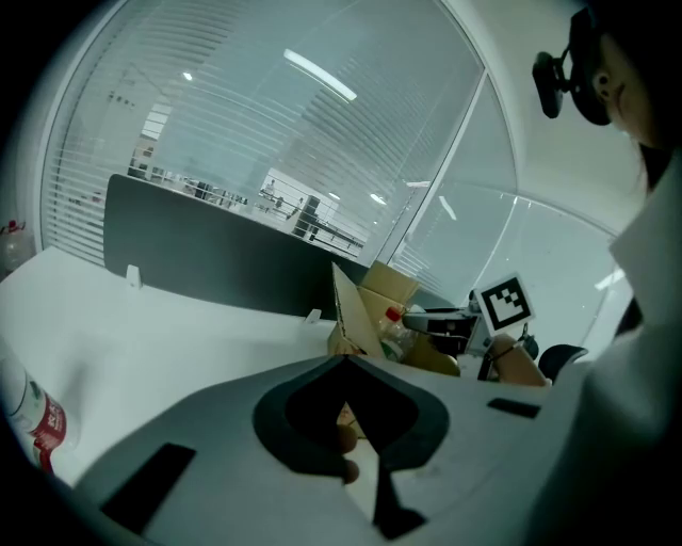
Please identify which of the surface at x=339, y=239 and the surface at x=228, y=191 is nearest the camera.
the surface at x=228, y=191

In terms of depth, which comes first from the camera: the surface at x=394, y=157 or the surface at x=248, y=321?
the surface at x=248, y=321

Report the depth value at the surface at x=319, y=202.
roughly 44.2 centimetres

